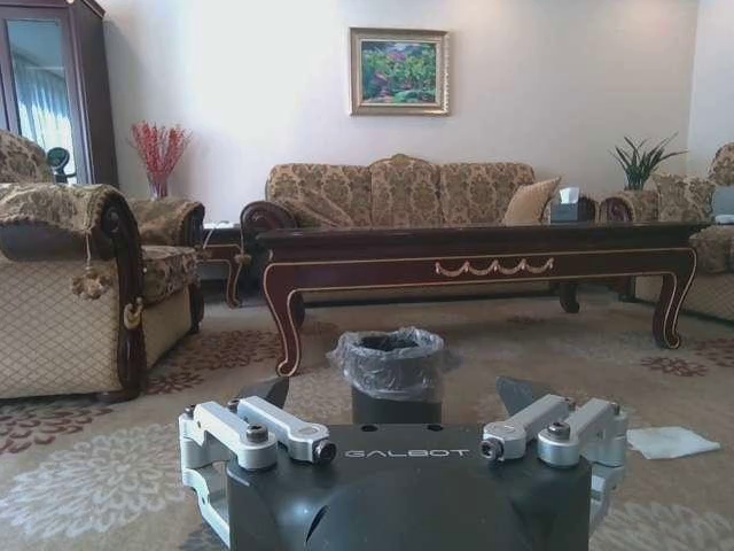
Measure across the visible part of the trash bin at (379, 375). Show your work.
Actual span: about 22.3 cm
Edges: (344, 375), (442, 375)
Span in pixels = 442 - 344 = 98 px
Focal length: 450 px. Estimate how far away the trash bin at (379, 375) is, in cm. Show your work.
Distance from the camera = focal length * actual span / span in pixels = 450 * 22.3 / 98 = 102.4 cm
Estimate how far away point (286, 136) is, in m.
3.564
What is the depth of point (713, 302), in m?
2.159
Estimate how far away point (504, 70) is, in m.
3.704
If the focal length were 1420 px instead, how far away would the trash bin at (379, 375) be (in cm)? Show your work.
Distance from the camera = focal length * actual span / span in pixels = 1420 * 22.3 / 98 = 323.1 cm
